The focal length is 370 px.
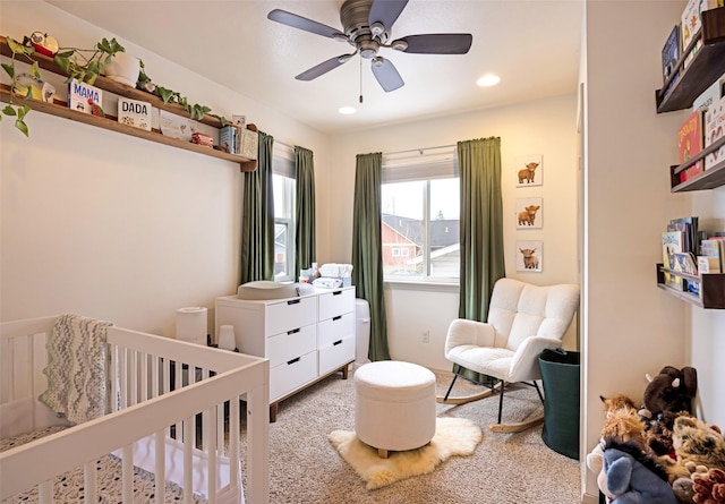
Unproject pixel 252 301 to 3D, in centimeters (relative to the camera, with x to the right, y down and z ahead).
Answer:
(-75, 34, 250)

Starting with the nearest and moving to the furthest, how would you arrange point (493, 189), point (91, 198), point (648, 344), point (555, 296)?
1. point (648, 344)
2. point (91, 198)
3. point (555, 296)
4. point (493, 189)

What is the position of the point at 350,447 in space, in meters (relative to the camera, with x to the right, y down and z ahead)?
(-0.07, 1.14, 2.14)

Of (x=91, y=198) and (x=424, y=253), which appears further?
(x=424, y=253)

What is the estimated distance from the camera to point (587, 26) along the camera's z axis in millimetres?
1573

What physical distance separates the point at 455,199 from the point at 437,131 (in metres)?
0.67

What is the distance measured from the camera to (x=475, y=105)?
127 inches

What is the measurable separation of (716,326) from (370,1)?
189cm

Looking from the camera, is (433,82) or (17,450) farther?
(433,82)

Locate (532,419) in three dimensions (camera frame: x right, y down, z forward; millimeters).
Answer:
(1162, 1143, 2504)

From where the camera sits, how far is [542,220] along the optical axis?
305 cm

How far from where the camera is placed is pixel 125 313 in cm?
218

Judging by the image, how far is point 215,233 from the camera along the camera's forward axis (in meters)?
2.75

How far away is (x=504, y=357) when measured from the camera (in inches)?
103

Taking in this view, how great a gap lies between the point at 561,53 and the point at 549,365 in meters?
1.92

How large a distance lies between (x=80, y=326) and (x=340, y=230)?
103 inches

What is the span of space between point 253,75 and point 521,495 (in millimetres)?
3005

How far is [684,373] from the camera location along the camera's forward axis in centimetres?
137

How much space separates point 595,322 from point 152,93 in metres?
2.65

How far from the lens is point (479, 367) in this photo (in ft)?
8.27

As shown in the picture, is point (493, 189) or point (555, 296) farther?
point (493, 189)

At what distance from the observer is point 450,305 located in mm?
3430

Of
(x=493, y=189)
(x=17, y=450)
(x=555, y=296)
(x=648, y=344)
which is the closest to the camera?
(x=17, y=450)
